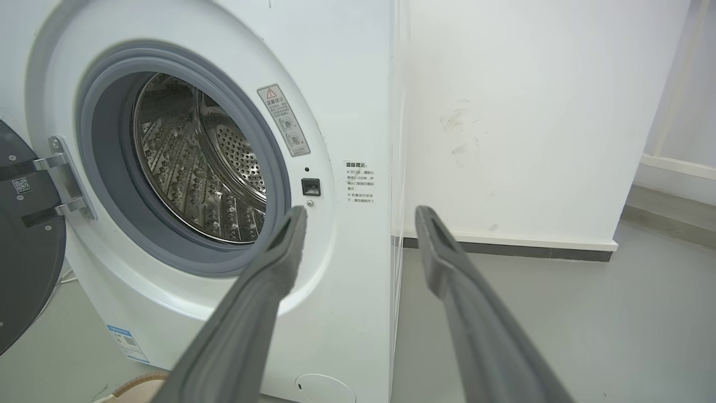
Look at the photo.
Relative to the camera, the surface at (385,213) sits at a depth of 31.1 cm.
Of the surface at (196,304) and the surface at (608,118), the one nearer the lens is the surface at (196,304).
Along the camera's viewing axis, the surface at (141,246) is 45.6 cm out.
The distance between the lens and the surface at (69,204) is 42.0 cm.
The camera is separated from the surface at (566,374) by 57.1 cm.
